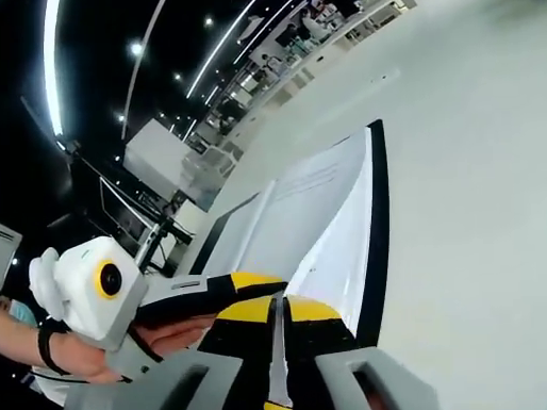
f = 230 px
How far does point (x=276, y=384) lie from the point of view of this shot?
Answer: 11.4 cm or so.
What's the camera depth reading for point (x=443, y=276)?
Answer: Roughly 9.6 cm.
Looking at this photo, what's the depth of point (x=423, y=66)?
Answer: I'd say 23.0 cm.
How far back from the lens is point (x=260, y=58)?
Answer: The depth is 472.0 cm.
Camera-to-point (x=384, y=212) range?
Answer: About 16.2 cm from the camera.
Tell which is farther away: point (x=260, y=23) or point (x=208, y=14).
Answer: Point (x=260, y=23) is further.
